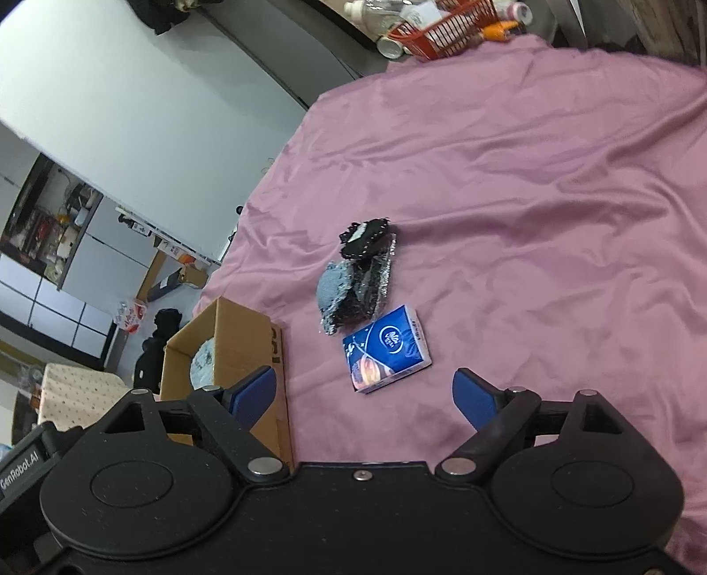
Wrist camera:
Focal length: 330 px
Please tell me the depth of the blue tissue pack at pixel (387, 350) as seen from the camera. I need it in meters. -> 0.259 m
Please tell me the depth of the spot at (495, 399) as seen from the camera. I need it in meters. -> 0.092 m
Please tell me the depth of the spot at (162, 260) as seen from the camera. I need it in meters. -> 2.227 m
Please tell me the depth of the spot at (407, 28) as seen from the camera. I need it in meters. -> 0.480 m
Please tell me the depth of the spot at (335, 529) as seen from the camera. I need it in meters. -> 0.042 m
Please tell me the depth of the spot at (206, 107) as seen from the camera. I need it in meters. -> 1.179 m
